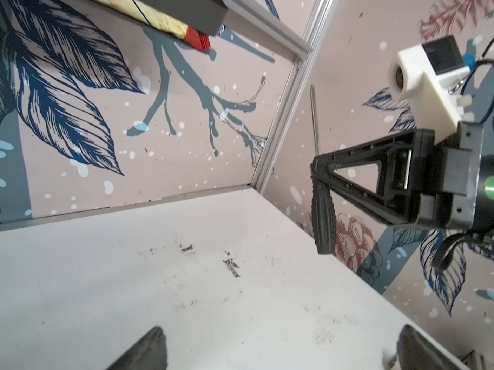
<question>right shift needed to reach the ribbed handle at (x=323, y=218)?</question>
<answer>Yep</answer>
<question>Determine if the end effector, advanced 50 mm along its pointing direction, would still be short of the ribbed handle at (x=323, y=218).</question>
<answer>Yep</answer>
